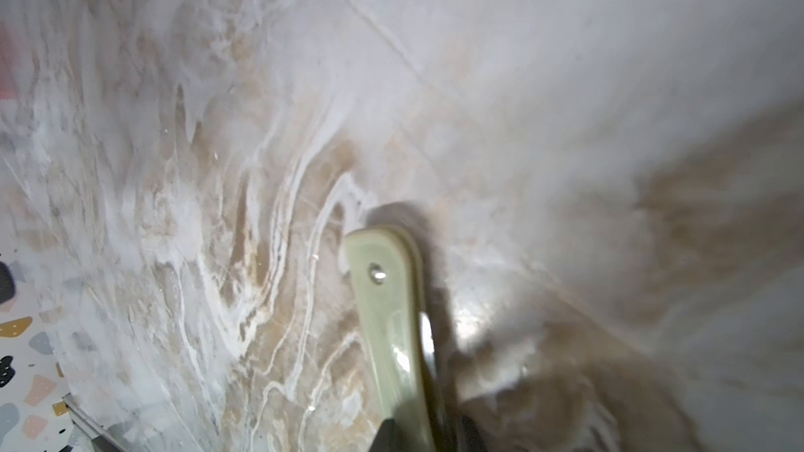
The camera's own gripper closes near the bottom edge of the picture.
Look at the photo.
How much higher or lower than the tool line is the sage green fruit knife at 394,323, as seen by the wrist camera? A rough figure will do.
Relative to where the jaws point in the wrist view, the sage green fruit knife at 394,323 is 3cm up.
